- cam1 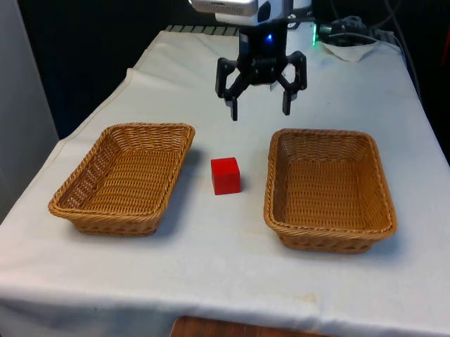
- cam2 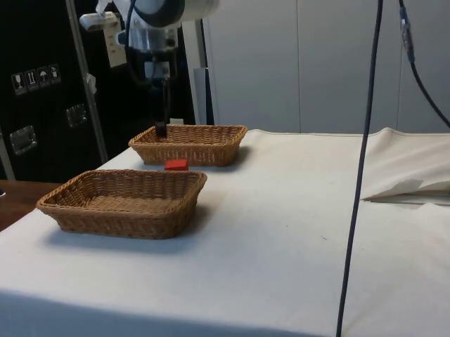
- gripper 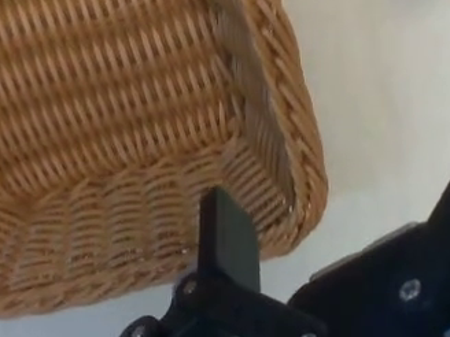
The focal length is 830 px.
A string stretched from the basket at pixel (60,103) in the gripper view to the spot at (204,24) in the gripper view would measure 0.080 meters.
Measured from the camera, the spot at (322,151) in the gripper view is 0.354 meters away.
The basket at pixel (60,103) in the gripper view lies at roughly 0.405 meters from the camera.
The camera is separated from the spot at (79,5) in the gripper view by 0.379 meters.
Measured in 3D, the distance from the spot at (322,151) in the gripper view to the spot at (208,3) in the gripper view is 0.084 meters.
